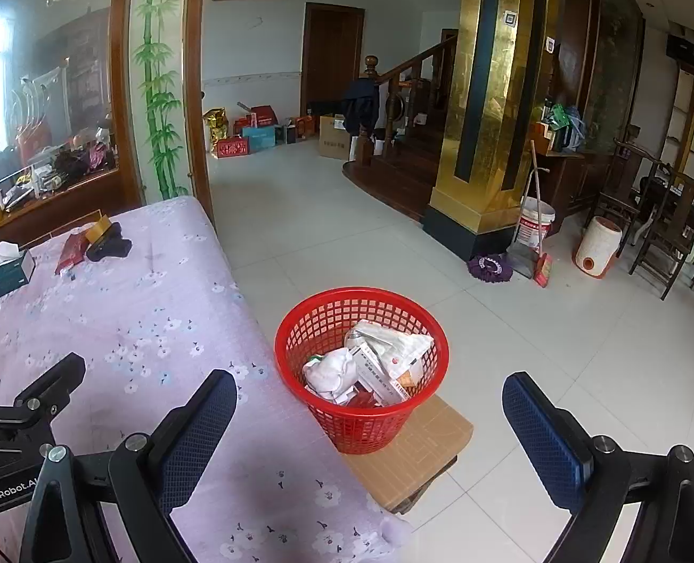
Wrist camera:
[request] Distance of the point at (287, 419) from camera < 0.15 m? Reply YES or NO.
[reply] NO
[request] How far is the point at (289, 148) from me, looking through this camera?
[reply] 3.88 m.
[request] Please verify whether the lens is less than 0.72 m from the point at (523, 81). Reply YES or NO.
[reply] NO
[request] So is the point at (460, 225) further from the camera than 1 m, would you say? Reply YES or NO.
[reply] YES
